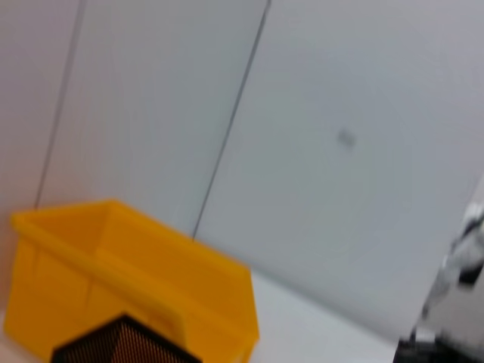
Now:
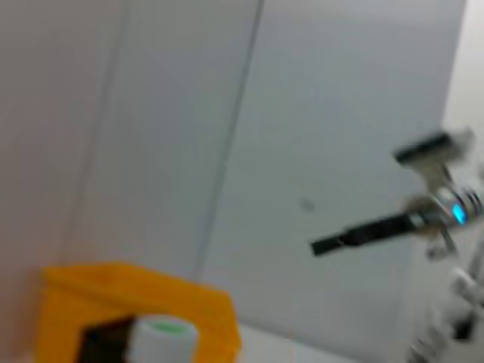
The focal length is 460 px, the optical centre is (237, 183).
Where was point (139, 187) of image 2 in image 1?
[112, 69]
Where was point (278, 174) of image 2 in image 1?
[295, 62]
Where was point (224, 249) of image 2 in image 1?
[215, 146]
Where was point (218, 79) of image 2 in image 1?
out of view
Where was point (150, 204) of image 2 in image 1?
[128, 92]
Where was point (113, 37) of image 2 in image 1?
out of view
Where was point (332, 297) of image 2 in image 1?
[333, 219]
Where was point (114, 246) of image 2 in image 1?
[74, 147]
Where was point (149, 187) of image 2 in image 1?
[127, 69]
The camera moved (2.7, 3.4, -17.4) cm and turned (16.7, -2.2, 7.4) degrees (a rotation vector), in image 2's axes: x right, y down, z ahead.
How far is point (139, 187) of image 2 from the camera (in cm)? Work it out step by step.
Same point in image 1: (112, 69)
Lens distortion: small
Without the rotation = (112, 69) rotated by (-16.7, 2.2, -7.4) degrees = (129, 221)
Disparity in y = 221 - 187 = 34 px
Pixels from centre = 221 - 183 = 38 px
Depth = (focal length * move down - pixels from centre * move ahead) / disparity = (460 * 3.4 - 38 * (-17.4)) / 34 = (1564 - (-661.2)) / 34 = 2225.2 / 34 = 65.4 cm
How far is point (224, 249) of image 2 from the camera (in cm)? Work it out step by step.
Same point in image 1: (215, 146)
Lens distortion: small
Without the rotation = (215, 146) rotated by (-16.7, 2.2, -7.4) degrees = (237, 283)
Disparity in y = 283 - 249 = 34 px
Pixels from centre = 283 - 183 = 100 px
Depth = (focal length * move down - pixels from centre * move ahead) / disparity = (460 * 3.4 - 100 * (-17.4)) / 34 = (1564 - (-1740)) / 34 = 3304 / 34 = 97.2 cm
